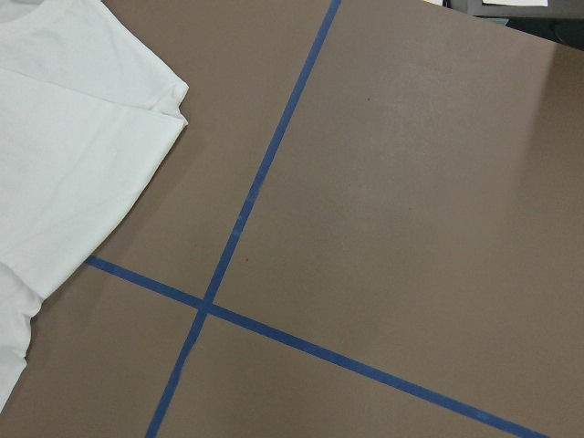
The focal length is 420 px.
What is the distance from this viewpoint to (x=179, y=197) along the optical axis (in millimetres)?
437

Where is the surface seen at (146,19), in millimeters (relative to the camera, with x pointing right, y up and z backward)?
(-167, 226, -481)

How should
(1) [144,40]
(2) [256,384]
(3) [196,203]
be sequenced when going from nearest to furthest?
(2) [256,384], (3) [196,203], (1) [144,40]

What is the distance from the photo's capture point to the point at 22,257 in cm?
41.3

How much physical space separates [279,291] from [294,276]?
21mm

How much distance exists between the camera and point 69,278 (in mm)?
422

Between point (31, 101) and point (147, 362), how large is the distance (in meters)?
0.309

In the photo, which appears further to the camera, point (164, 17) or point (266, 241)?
point (164, 17)

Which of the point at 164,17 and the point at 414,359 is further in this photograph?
the point at 164,17

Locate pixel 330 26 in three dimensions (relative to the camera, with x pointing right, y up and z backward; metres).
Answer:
(0.042, 0.216, -0.474)

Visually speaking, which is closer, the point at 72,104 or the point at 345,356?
the point at 345,356

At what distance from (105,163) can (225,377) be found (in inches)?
9.79

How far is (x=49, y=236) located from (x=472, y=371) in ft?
1.411

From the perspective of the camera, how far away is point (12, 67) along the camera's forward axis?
1.545 feet

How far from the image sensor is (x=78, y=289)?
420 millimetres

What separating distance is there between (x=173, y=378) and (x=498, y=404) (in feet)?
1.001

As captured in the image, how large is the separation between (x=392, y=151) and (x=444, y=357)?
0.210 metres

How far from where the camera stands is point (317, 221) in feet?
1.408

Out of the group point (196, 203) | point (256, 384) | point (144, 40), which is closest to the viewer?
point (256, 384)

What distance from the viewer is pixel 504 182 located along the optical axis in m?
0.434

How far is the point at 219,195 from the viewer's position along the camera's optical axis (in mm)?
437

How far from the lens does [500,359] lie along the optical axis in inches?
15.71

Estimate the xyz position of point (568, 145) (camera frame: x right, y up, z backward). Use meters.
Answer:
(0.289, 0.076, -0.441)
